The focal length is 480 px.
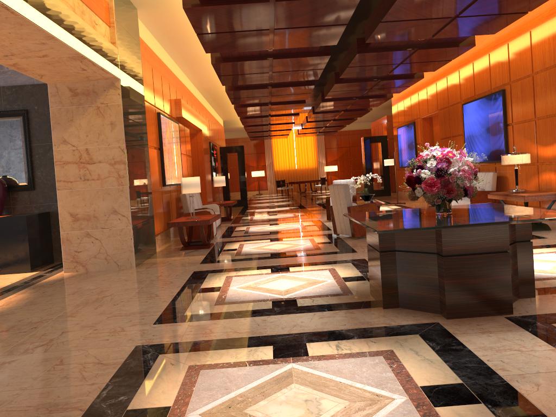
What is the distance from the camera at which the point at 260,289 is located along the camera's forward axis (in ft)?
16.9

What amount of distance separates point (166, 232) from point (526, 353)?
304 inches

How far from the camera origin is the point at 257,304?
14.9 ft

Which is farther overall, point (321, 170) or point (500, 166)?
point (321, 170)

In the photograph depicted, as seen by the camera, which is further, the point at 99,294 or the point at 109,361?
the point at 99,294

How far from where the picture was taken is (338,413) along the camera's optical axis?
2.40 meters

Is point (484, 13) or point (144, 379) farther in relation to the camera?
point (484, 13)

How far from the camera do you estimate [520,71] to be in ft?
29.4

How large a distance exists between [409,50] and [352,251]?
4023mm

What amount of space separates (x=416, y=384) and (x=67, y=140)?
235 inches

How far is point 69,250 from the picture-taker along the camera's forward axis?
6965 mm

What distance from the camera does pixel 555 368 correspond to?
8.93 feet

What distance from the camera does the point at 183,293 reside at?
17.0ft

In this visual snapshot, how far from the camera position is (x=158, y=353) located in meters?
3.43

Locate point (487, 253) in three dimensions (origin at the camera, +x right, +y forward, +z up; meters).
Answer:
(1.62, 3.71, -0.49)

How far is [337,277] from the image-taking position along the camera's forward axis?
543cm

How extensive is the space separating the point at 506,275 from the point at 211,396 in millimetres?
2419

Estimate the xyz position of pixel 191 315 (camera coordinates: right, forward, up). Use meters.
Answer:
(-0.78, 4.32, -1.13)

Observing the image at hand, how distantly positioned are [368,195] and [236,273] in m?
4.74

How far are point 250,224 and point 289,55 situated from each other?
487cm

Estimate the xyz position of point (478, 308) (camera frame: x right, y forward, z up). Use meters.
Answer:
(1.54, 3.71, -0.92)

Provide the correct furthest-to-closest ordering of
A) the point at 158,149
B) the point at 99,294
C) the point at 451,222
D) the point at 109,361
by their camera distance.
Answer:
the point at 158,149 → the point at 99,294 → the point at 451,222 → the point at 109,361

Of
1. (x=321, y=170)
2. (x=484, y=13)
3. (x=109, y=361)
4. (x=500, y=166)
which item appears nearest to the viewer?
(x=109, y=361)
